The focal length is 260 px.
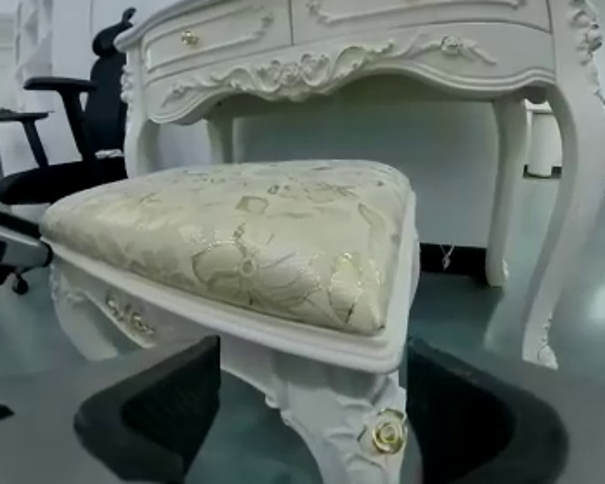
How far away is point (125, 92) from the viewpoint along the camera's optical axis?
0.528 meters

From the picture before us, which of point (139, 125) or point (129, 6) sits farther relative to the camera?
point (129, 6)

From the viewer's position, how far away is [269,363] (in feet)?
0.382

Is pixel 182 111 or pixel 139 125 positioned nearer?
pixel 182 111

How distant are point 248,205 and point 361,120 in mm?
733

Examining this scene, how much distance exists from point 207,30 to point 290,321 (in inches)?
21.52

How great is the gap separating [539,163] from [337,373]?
142.37 inches

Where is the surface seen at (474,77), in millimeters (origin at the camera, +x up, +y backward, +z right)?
(212, -265, 226)

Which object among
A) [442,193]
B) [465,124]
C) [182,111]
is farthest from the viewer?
[442,193]

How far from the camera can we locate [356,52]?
32.5 centimetres

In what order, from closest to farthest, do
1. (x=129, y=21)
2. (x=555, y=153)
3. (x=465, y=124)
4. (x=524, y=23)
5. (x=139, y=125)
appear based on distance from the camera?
(x=524, y=23) → (x=139, y=125) → (x=465, y=124) → (x=129, y=21) → (x=555, y=153)

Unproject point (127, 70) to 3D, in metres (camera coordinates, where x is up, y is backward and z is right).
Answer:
(0.413, -0.504, -0.443)

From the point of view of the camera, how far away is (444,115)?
0.645 metres

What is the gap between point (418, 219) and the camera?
0.797 meters

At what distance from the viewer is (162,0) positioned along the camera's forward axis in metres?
0.789

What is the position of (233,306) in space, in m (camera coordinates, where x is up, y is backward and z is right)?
(-0.028, -0.110, -0.029)

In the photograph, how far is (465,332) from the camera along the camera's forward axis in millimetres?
566

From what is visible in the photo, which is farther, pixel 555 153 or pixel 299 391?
pixel 555 153

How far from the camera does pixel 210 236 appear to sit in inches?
4.52

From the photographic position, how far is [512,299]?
0.632 metres

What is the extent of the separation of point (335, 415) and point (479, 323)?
2.142ft

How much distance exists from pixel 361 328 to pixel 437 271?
0.849 metres

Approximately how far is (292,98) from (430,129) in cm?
49.2
